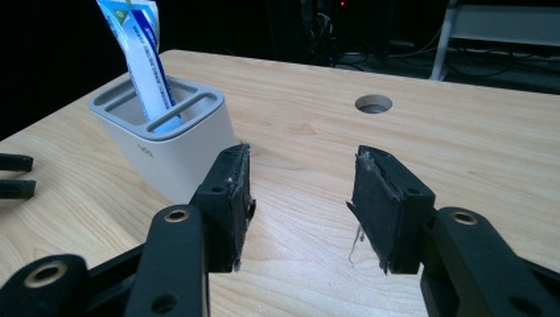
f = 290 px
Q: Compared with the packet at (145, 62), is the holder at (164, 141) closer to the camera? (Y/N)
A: Y
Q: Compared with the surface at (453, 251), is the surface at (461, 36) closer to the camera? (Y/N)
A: N
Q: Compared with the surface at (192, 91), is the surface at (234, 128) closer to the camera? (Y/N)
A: N
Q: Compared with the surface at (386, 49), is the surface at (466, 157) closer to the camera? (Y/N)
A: Y
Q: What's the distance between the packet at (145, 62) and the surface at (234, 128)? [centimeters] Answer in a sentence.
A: The estimated distance from the surface at (234, 128) to the packet at (145, 62) is 16.9 centimeters.
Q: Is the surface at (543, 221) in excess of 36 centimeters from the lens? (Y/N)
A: N
